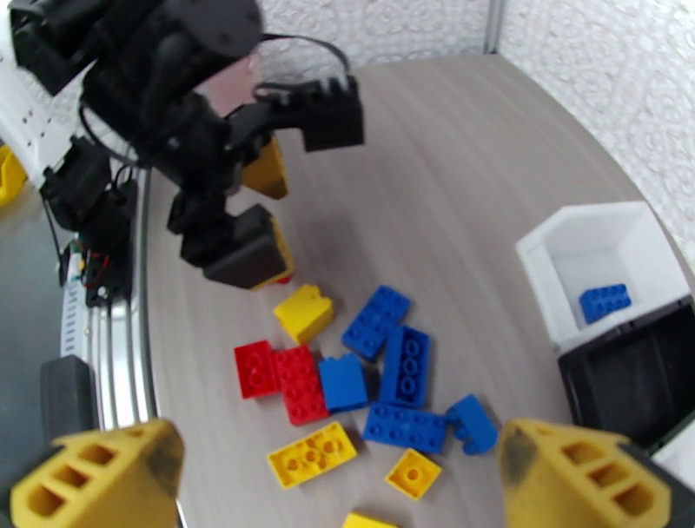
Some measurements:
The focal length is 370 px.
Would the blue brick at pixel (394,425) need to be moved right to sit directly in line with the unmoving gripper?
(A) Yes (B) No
(B)
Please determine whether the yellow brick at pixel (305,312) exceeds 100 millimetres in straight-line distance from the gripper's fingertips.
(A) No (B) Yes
(B)
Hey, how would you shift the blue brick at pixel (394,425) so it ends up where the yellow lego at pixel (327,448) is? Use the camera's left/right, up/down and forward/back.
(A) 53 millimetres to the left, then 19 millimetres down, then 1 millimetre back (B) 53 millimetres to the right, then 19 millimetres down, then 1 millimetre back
(A)
